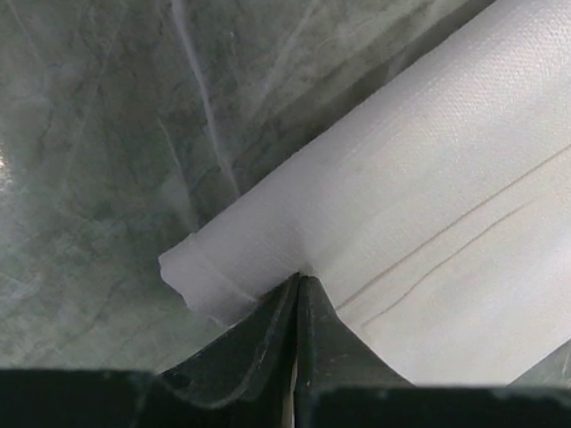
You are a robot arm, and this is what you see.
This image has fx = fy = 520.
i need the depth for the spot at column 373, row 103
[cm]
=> I'd say 12.8 centimetres.
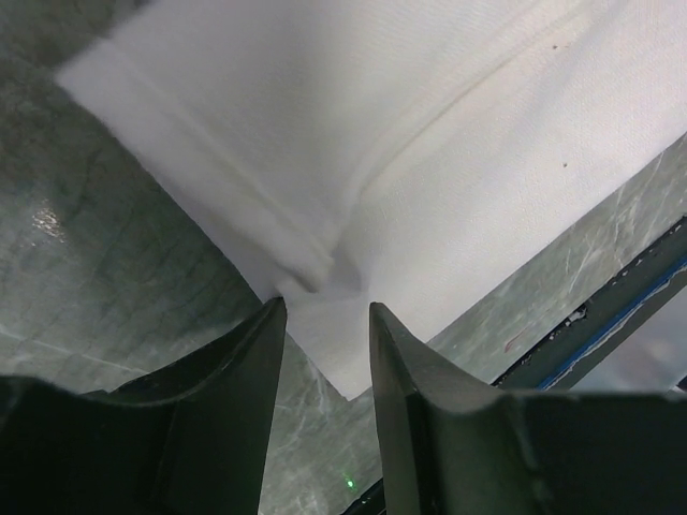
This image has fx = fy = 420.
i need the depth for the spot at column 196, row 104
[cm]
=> I'd say 10.3 centimetres.
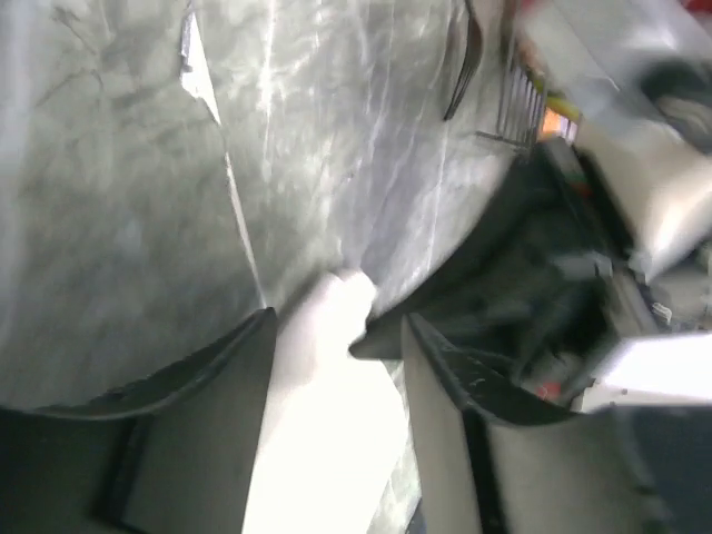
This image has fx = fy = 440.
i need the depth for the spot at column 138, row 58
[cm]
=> I'd say 10.2 centimetres.
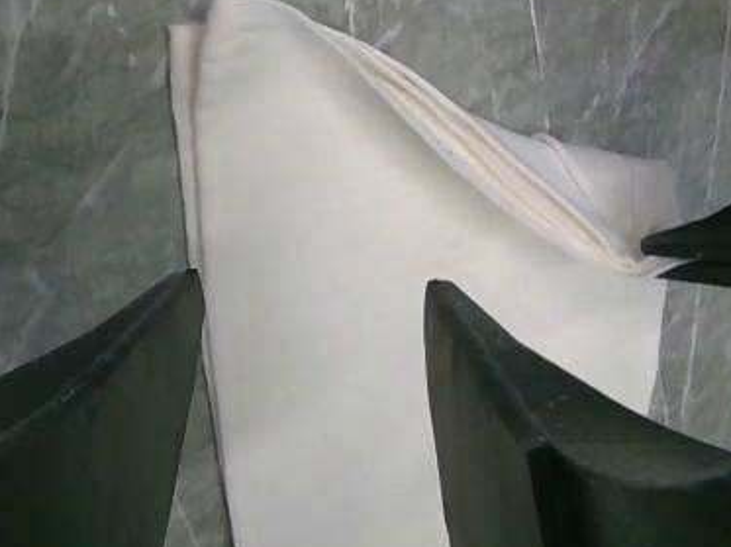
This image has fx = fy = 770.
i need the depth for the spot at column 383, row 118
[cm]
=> I'd say 30.0 centimetres.
